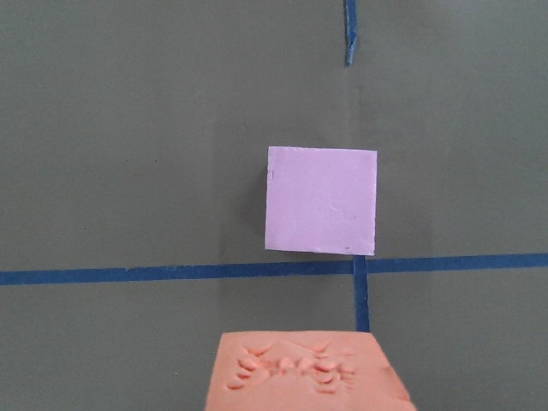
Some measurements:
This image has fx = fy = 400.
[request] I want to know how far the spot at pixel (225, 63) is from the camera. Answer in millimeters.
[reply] 290 millimeters
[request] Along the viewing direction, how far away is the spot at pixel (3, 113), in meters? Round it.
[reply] 0.29 meters
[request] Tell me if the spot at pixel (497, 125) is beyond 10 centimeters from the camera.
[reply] yes
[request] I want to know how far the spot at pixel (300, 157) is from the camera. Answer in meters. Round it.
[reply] 0.23 meters
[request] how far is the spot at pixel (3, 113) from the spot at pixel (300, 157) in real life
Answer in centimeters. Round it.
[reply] 22 centimeters
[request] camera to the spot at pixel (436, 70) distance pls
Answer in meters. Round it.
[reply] 0.29 meters
